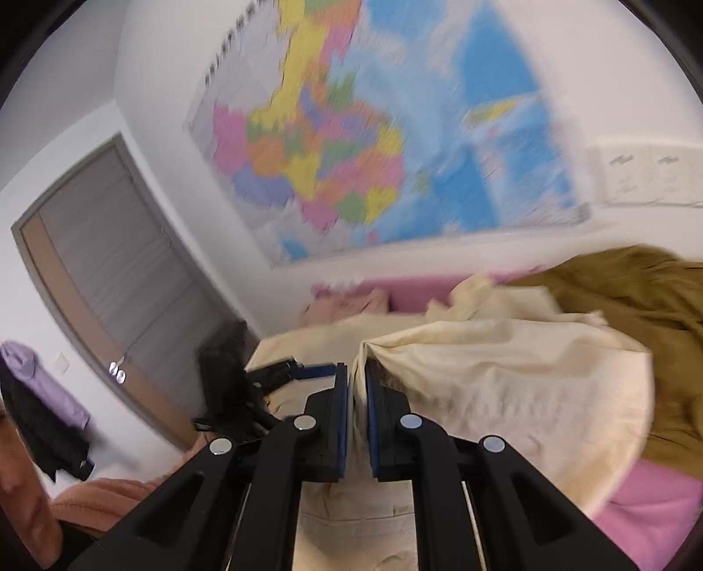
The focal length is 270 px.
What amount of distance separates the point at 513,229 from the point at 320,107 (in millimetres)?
401

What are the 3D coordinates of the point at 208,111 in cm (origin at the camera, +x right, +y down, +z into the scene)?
(-41.6, -54.5, 56.1)

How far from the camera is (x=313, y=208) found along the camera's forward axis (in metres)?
0.626

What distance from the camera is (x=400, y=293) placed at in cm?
59.5

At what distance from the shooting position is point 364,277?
0.687 m

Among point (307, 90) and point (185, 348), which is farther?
point (185, 348)

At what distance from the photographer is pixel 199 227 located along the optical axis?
3.862 feet

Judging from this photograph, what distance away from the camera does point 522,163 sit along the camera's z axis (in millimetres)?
302

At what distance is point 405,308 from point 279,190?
43.5 cm

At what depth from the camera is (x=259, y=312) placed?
4.720ft

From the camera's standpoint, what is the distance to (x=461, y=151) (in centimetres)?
34.5

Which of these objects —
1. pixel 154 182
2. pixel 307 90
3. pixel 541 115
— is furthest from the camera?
pixel 154 182

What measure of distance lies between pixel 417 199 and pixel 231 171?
1.962 ft

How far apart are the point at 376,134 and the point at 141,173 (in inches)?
60.63

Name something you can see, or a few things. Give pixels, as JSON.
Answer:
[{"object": "grey door", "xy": [114, 281]}, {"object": "olive-brown garment", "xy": [650, 316]}]

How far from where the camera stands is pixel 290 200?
0.655 meters

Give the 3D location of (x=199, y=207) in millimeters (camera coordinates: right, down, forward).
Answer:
(-688, -412, 1028)

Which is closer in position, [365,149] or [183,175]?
[365,149]
